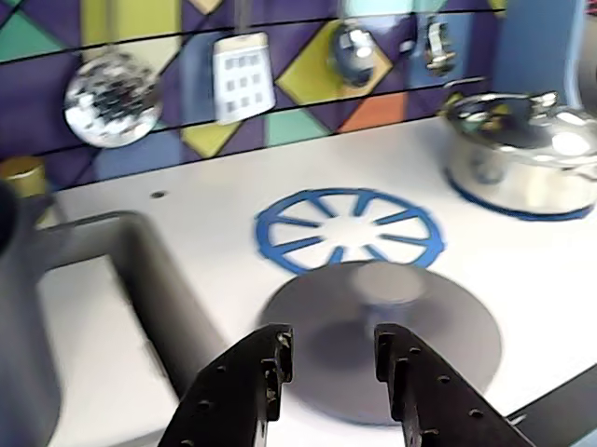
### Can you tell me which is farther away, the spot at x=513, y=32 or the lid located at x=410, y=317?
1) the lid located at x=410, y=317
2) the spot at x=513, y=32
2

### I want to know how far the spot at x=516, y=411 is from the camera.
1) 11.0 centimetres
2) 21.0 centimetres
2

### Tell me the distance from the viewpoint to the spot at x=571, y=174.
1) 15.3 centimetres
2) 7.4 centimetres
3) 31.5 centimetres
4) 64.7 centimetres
3

